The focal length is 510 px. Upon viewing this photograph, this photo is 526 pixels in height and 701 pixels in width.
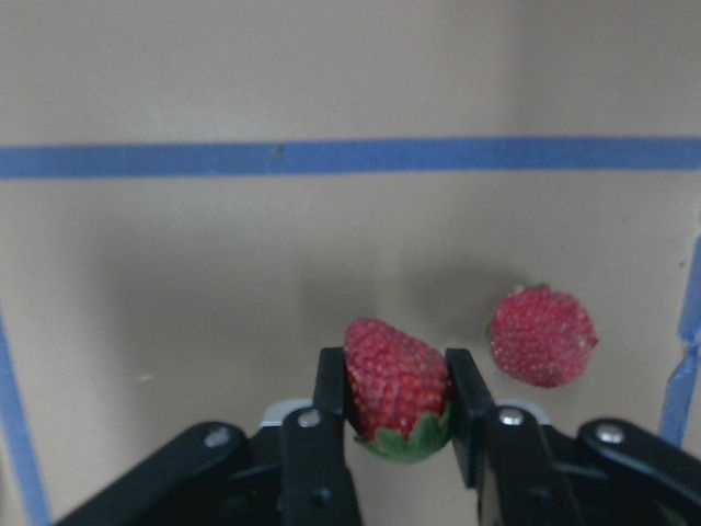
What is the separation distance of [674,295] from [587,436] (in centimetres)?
9.1

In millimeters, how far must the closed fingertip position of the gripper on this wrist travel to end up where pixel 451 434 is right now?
27

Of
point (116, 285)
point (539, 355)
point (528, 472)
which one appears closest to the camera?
point (528, 472)

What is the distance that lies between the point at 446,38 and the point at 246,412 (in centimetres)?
13.8

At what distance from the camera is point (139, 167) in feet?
0.512

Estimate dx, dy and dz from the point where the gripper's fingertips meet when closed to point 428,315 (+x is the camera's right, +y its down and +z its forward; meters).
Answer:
(0.012, -0.020, 0.013)

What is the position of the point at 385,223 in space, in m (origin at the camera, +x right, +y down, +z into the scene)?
(0.008, -0.012, 0.162)

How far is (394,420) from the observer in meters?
0.131

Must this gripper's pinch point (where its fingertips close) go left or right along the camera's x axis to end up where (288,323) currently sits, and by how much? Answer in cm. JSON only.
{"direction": "left", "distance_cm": 3.5}

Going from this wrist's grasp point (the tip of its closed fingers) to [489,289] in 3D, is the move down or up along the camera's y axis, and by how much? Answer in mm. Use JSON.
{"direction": "up", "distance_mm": 29}

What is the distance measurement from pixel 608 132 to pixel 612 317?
6.2 centimetres

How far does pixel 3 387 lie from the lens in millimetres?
178

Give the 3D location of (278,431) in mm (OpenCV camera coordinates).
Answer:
(-17, 37, 110)

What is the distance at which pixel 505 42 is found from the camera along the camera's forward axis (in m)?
0.146

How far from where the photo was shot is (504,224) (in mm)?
163

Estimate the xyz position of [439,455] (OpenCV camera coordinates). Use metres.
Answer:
(0.030, 0.072, 0.189)

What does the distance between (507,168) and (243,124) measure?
0.266ft

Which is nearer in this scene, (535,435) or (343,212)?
(535,435)

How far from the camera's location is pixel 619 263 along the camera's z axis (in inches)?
6.58

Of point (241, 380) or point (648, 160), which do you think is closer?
point (648, 160)

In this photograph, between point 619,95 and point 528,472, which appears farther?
point 619,95

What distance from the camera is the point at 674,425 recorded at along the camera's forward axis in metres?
0.186

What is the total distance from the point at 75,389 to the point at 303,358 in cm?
8.1

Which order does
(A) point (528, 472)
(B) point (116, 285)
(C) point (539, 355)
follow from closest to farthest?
(A) point (528, 472)
(C) point (539, 355)
(B) point (116, 285)

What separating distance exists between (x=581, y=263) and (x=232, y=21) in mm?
130

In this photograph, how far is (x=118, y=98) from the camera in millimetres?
150

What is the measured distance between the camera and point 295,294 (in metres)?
0.169
